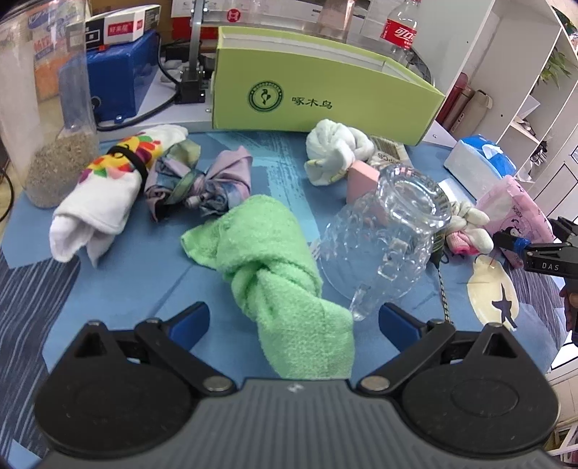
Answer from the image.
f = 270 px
Locate any towel and estimate the distance from the camera (m).
Answer: [275, 278], 0.127 metres
How far does the camera sit from point [399, 447]?
Answer: Approx. 0.038 metres.
For this image, is the camera closer to point [190, 286] or not, when compared with point [439, 276]? Write 1 for yes and 0 for no.
Answer: 1
